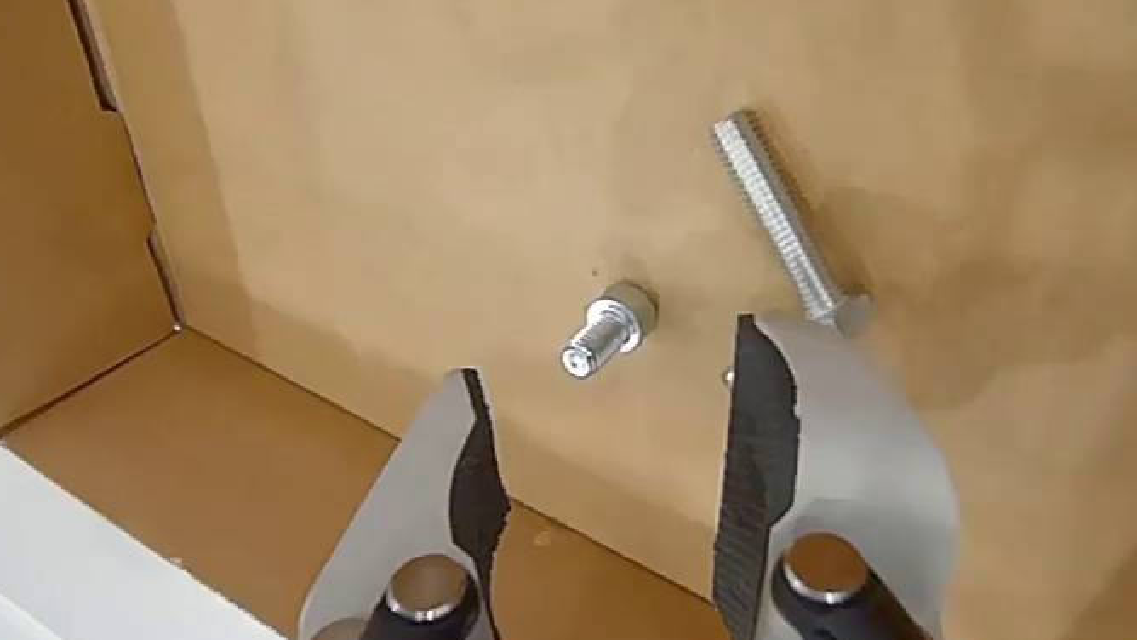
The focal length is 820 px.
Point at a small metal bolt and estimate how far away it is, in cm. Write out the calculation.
Location: (620, 317)
Edges: (568, 372), (647, 292)
Size in pixels = sqrt((647 - 568)^2 + (372 - 292)^2) = 112 px
Real size: about 2.1 cm
Depth = focal length * real size / size in pixels = 820 * 2.1 / 112 = 15.4 cm
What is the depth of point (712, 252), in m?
0.147
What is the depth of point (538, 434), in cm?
20.2
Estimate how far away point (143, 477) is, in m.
0.215
